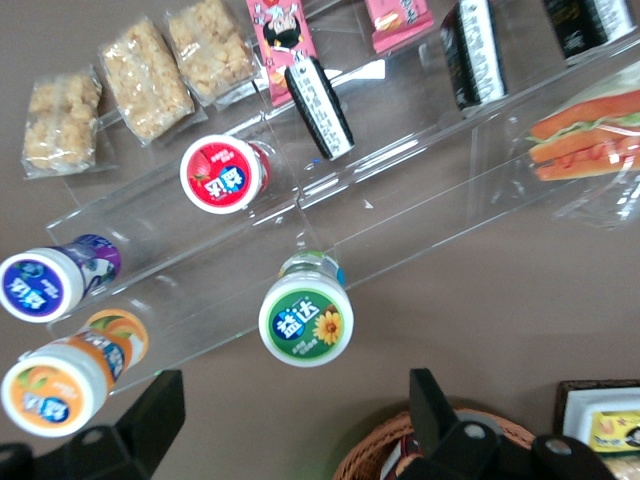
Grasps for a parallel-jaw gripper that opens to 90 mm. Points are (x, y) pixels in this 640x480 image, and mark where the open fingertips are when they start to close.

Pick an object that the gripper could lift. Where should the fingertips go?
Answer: [[249, 299], [366, 312]]

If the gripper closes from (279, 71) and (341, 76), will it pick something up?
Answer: Yes

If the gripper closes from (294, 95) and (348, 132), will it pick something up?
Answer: No

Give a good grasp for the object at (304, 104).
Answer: [[292, 128], [350, 99]]

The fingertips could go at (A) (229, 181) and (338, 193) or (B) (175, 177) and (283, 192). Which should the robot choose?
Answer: B

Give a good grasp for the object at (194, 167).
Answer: [[222, 124], [237, 222]]

